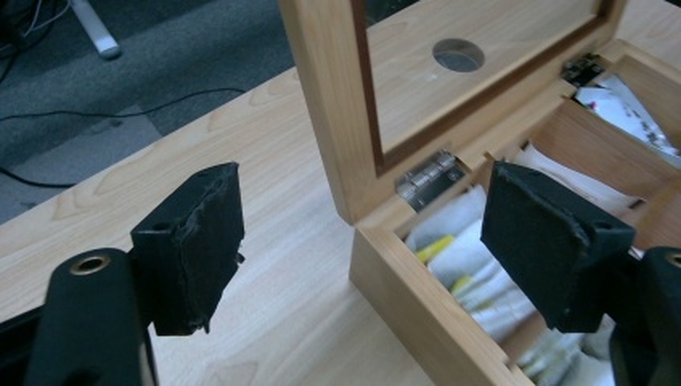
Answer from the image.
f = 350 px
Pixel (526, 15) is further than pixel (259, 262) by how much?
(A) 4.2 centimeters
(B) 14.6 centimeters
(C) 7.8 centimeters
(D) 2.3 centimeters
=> B
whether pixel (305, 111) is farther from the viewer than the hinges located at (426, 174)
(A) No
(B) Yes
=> B
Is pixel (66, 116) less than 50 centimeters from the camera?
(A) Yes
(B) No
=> B
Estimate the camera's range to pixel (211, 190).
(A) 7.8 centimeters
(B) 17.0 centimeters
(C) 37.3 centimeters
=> A
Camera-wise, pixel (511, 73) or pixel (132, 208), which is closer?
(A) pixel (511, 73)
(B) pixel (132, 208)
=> A
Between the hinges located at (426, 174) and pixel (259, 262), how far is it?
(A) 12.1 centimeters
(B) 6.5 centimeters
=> A
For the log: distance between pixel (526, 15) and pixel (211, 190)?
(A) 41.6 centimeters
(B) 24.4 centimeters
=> A
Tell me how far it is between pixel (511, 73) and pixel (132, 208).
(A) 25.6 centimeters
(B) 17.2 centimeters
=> A
